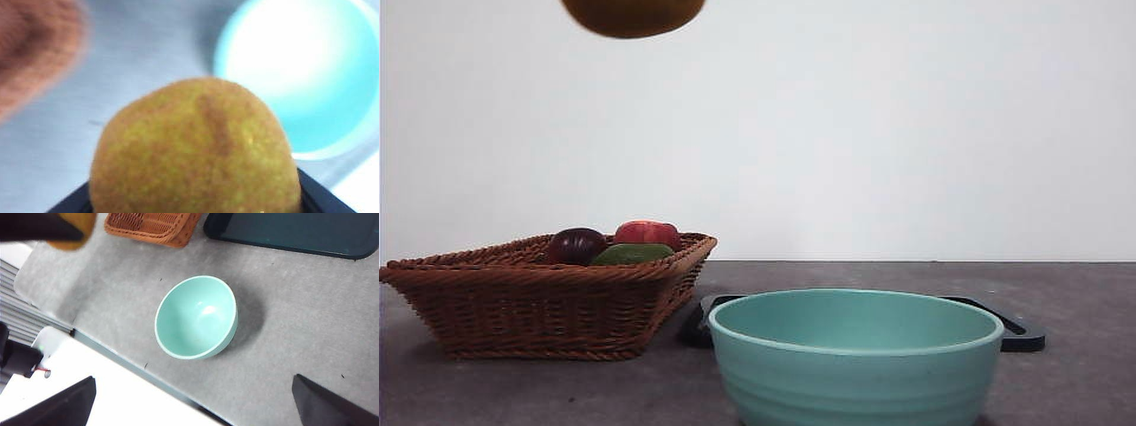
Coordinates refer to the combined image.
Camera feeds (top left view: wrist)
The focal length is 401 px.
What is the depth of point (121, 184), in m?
0.087
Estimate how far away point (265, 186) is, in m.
0.089
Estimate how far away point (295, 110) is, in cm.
31.6
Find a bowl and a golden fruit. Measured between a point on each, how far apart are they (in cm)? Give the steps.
Bowl: pixel (310, 63), depth ≈ 32.6 cm
Golden fruit: pixel (196, 188), depth ≈ 8.5 cm
Gap across the image ≈ 9.7 cm
Depth gap = 32.6 − 8.5 = 24.1 cm
Straight-line distance = √(gap across the image² + depth gap²) = √(9.7² + 24.1²) = 26.0 cm
